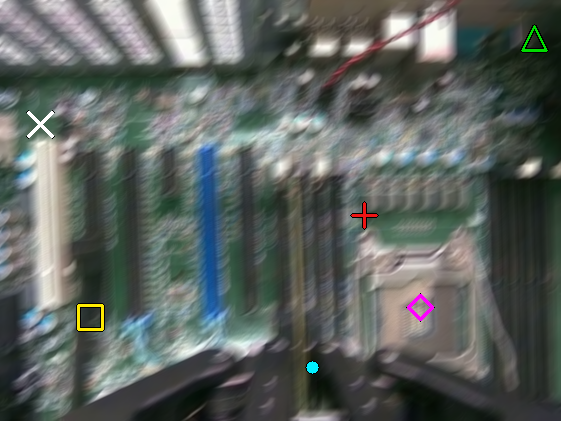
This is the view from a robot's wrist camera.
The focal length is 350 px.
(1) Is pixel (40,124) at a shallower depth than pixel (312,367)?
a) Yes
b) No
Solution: b
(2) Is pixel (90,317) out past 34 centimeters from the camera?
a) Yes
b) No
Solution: b
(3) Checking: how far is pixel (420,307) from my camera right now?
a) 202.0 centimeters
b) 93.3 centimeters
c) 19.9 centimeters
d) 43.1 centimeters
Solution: c
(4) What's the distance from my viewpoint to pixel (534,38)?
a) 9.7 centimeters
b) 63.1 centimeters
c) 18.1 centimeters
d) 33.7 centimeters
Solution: c
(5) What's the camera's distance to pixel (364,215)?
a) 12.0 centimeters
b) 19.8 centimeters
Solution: b
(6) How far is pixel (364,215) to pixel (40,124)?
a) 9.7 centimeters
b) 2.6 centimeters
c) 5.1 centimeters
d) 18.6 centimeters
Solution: d
